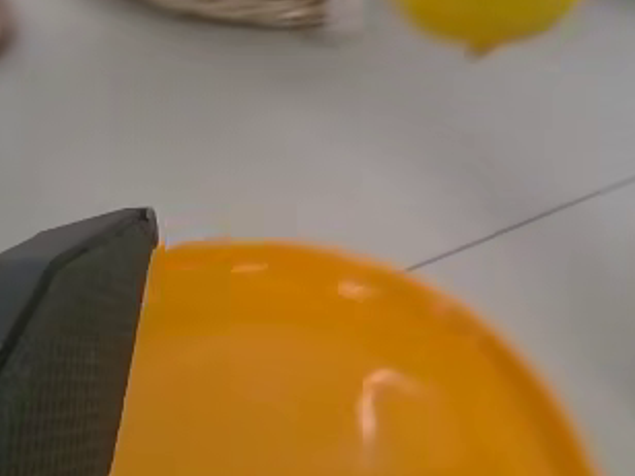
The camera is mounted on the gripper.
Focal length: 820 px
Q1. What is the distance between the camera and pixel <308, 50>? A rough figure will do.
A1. The camera is 46 cm from pixel <308, 50>.

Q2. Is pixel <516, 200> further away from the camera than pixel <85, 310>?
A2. yes

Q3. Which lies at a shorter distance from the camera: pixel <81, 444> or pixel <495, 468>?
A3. Pixel <81, 444>.

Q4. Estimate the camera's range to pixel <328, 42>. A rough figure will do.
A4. Somewhere near 48 cm.

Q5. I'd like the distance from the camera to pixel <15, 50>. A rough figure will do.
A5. Pixel <15, 50> sits about 42 cm away.

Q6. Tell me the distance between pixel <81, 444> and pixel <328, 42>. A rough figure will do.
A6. Close to 42 cm.

